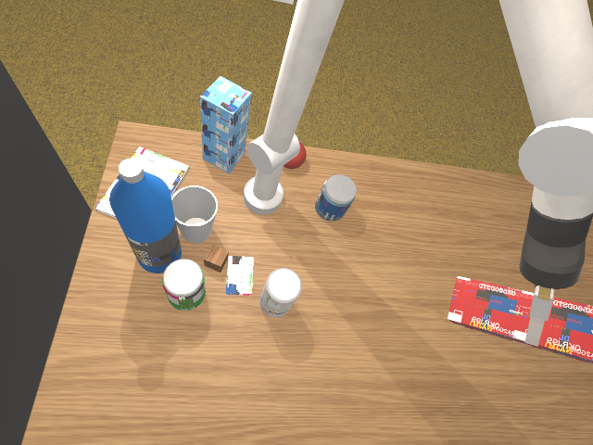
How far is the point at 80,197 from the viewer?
48.07 inches

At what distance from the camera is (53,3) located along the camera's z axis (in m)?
1.968

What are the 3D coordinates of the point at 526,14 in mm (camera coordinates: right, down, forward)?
(179, -161, 286)

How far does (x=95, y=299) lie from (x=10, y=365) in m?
0.431

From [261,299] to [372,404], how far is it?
0.977 ft

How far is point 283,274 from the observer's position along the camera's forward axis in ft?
2.218

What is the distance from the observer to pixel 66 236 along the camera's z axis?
45.15 inches

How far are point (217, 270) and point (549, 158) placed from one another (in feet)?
2.015

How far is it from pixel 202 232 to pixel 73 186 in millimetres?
677

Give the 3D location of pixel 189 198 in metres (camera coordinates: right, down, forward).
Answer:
(-0.221, -0.049, 0.761)

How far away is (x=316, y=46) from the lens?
1.554 feet

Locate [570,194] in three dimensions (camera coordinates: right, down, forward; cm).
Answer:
(24.5, -2.5, 33.1)

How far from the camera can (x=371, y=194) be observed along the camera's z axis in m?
0.951

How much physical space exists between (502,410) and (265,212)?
2.142 ft

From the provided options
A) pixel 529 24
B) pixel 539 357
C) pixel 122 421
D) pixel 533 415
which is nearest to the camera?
pixel 529 24

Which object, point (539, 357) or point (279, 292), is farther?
point (539, 357)

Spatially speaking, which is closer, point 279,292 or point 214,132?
point 279,292

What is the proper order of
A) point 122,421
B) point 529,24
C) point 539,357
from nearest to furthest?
point 529,24 → point 122,421 → point 539,357

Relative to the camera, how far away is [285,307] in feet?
2.259

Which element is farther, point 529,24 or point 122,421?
point 122,421

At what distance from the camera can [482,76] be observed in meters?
2.426

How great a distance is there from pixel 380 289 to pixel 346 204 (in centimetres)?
20.8

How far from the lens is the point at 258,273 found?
0.795 m
